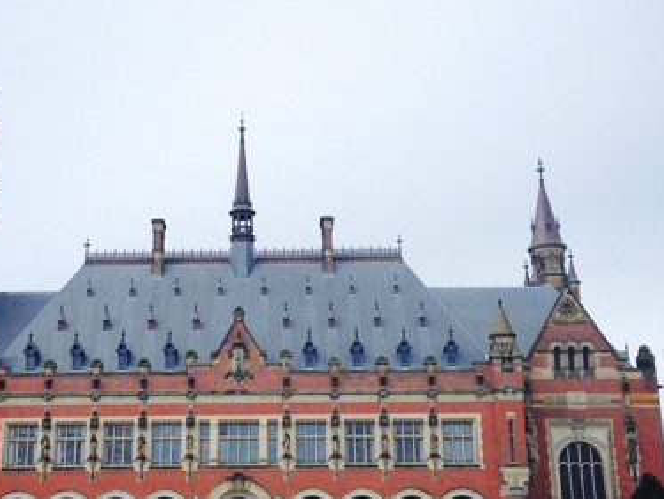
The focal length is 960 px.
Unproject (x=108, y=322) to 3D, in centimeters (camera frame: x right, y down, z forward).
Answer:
(-1585, 524, 6732)

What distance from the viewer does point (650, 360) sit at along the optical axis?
67994 mm

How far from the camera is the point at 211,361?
211ft

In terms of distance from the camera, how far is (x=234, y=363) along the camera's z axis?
210ft

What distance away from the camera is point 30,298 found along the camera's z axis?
7204 centimetres

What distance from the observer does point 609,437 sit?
6596 cm

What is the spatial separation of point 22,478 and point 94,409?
20.9 feet

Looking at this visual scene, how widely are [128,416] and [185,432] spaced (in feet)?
13.0

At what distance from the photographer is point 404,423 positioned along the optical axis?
210ft

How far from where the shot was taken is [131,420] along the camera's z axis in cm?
6288

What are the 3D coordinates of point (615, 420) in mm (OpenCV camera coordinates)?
(18792, 11415, 66285)

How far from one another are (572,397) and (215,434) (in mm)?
24142

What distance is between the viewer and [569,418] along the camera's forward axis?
65.9 m

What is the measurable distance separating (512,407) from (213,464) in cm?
1973

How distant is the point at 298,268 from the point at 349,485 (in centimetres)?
1744

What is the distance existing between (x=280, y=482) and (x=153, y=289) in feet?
58.0

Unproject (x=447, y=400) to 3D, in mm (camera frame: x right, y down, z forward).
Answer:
(7513, 9982, 64383)

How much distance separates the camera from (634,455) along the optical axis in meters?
65.6
